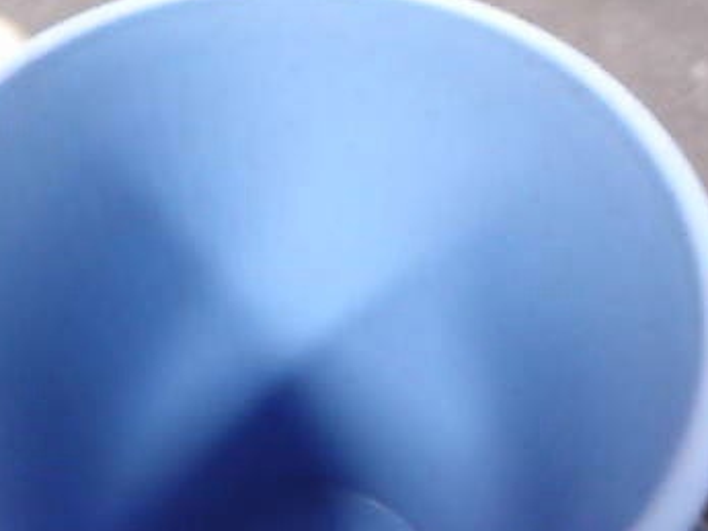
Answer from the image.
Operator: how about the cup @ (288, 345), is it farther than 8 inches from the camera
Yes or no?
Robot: no
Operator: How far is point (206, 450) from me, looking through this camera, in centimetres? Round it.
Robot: 14 centimetres
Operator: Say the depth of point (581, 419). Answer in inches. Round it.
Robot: 4 inches
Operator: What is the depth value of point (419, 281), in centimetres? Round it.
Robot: 12 centimetres
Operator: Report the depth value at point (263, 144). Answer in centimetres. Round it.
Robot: 11 centimetres
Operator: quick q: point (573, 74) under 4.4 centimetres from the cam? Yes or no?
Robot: no
